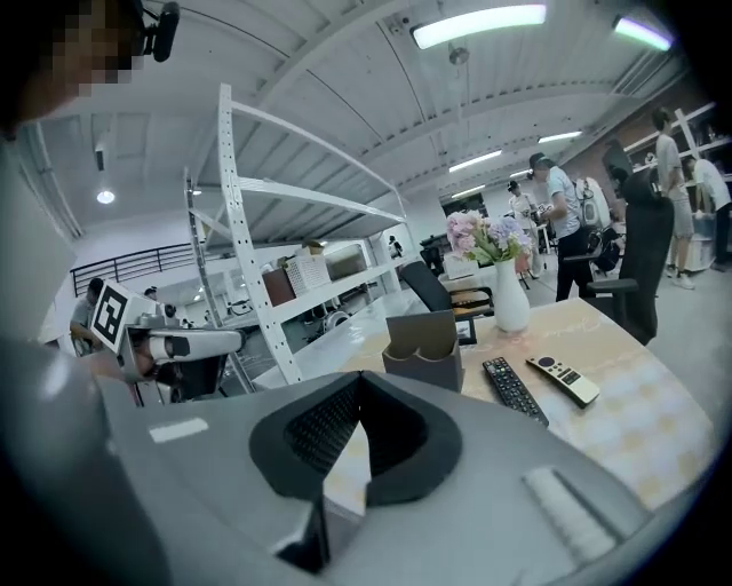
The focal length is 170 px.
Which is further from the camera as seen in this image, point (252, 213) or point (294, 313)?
point (252, 213)

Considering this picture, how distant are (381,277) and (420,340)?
2.066m

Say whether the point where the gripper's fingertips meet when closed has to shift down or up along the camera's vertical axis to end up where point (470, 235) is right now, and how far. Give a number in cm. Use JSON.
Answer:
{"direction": "up", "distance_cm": 18.4}

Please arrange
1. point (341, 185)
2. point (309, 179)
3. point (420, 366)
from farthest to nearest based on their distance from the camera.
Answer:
point (341, 185), point (309, 179), point (420, 366)

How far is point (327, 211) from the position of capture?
0.983 m

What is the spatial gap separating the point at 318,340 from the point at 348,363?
2.285ft

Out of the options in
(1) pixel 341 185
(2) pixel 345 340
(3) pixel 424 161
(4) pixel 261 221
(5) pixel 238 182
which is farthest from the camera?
(3) pixel 424 161

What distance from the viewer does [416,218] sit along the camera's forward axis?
502.2 centimetres

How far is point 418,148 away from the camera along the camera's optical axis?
268.5 centimetres

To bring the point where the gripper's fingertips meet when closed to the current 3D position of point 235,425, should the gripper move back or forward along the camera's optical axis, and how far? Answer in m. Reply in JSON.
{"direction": "back", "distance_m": 0.066}

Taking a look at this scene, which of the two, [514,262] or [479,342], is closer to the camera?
[514,262]

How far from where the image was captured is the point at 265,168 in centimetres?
90.0

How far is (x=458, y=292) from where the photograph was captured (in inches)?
52.81

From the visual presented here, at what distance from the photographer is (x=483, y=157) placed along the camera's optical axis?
2.586 meters

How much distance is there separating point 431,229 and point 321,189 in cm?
438.2

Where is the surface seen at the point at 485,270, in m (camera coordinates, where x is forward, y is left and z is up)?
(1.475, -1.185, 0.167)

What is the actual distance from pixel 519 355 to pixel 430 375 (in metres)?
0.229

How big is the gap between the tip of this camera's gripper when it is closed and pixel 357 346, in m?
0.851

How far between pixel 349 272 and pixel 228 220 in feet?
3.826

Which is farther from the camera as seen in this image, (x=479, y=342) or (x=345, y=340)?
(x=345, y=340)

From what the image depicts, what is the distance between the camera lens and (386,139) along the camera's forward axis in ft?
7.430

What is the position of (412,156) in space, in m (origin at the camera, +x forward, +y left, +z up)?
(2.936, -0.991, 2.651)

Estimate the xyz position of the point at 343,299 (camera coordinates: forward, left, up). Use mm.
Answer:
(4623, 521, -304)

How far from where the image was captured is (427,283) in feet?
3.751

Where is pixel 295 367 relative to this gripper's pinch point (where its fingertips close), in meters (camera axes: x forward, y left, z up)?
(0.361, 0.192, -0.183)

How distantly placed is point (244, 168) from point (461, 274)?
1.979m

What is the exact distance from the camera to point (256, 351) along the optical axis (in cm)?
282.3
